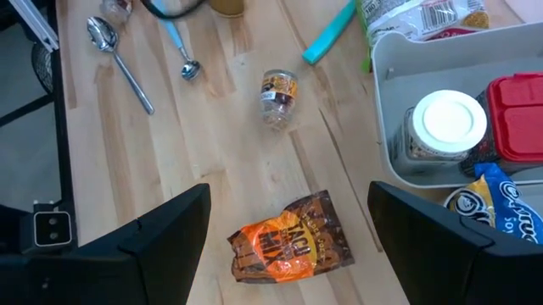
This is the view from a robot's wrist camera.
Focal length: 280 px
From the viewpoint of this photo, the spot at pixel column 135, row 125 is 15.3 inches away.
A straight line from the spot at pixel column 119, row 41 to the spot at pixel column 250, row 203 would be 13.4 inches long.
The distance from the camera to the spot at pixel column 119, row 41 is 17.2 inches.
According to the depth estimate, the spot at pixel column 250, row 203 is 12.6 inches from the camera.
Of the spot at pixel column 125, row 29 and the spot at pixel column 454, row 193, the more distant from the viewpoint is the spot at pixel column 125, row 29.
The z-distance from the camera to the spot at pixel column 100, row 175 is 15.1 inches.
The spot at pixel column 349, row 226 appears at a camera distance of 11.3 inches.
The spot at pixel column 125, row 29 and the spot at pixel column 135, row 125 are 6.8 inches apart.
